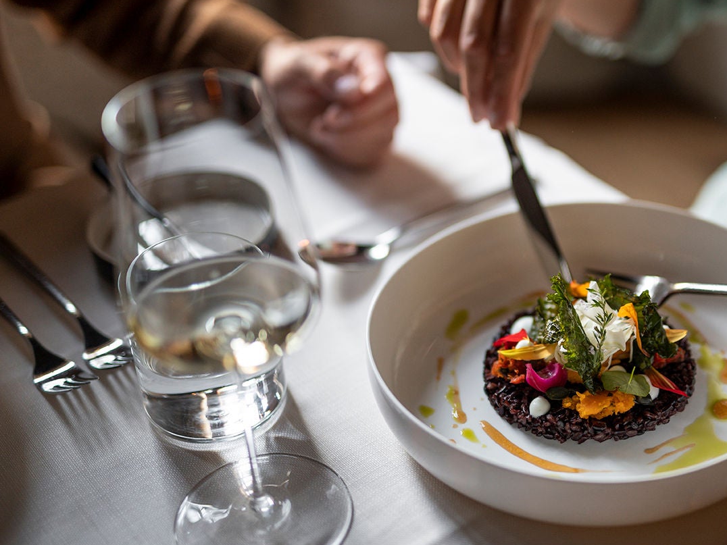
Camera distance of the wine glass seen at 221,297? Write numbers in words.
forty-seven centimetres
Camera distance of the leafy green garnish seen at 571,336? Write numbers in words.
fifty-two centimetres
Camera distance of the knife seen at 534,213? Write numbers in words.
sixty-four centimetres
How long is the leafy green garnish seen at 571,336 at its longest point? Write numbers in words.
six centimetres
